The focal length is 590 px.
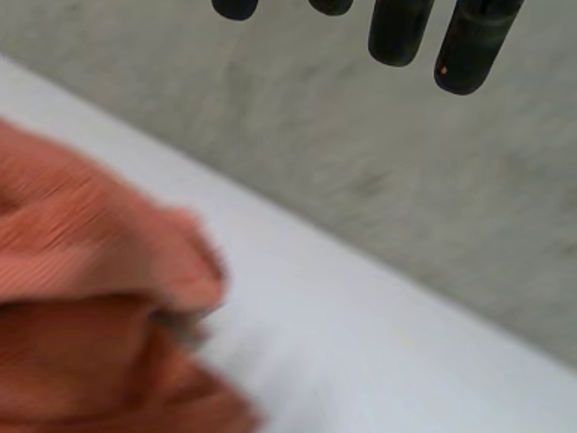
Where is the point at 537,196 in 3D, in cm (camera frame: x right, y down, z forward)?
(24.1, -2.0, 60.8)

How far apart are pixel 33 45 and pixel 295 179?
1.271 feet

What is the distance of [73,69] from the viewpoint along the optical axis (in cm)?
71.9

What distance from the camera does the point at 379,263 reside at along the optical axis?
659mm

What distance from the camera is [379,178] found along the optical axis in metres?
0.645

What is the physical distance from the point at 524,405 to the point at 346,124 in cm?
31.7

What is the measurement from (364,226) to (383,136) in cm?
9.9

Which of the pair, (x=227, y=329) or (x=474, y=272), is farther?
(x=474, y=272)

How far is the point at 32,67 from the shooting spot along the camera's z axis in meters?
0.732

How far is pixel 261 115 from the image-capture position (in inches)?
26.24

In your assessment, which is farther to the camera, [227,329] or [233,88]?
[233,88]

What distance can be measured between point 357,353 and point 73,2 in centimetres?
53.5

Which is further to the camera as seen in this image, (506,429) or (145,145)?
(145,145)

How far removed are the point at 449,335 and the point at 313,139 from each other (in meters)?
0.245

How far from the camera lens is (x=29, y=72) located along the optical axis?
0.725 m

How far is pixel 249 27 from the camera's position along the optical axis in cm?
65.0

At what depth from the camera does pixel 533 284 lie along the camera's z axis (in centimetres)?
62.7

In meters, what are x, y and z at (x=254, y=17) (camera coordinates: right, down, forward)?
(-0.038, -0.218, 0.646)

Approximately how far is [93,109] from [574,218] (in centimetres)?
54.0

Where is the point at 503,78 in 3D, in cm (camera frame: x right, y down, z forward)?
(20.3, -13.2, 59.2)

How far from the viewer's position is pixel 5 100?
62.7 cm
